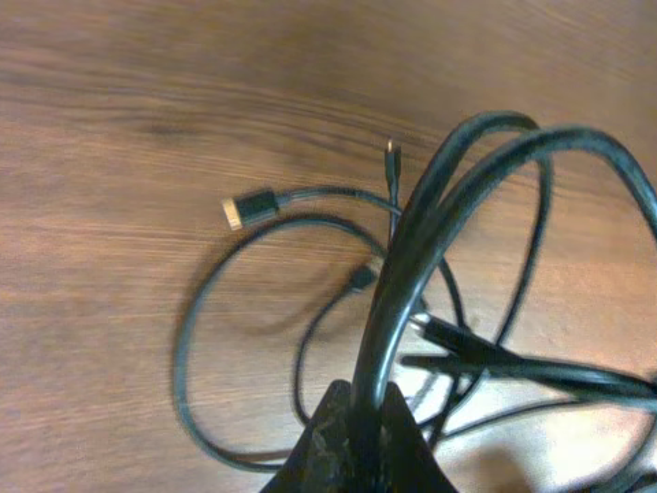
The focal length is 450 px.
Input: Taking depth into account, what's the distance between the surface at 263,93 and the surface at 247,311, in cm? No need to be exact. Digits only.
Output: 15
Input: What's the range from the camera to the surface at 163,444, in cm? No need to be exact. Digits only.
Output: 28
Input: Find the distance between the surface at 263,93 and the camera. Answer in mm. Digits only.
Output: 302
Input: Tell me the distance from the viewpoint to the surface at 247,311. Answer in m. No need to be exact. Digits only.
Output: 0.30
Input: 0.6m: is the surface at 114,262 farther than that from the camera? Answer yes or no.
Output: no
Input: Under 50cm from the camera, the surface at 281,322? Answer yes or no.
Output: yes
